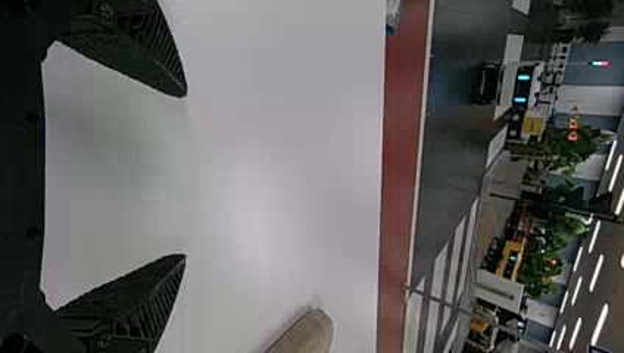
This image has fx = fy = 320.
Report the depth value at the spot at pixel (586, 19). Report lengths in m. ~10.6m
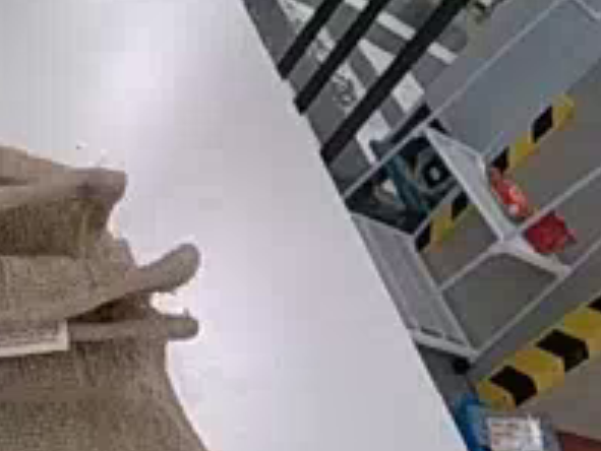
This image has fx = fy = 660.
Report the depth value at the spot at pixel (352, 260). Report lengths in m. ~0.4m
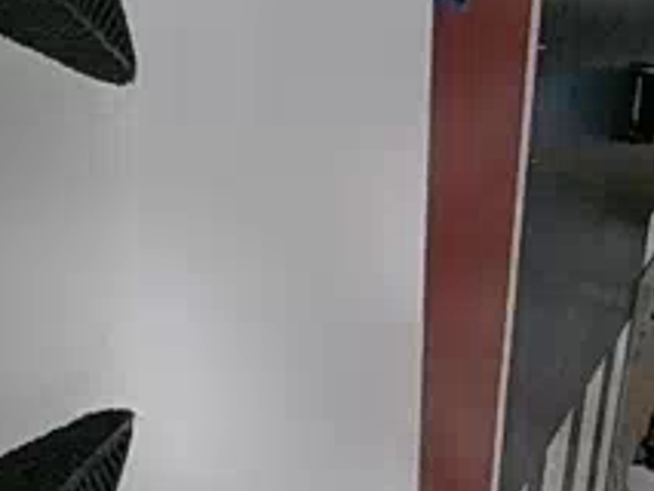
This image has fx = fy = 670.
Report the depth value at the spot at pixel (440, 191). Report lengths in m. ~2.3m
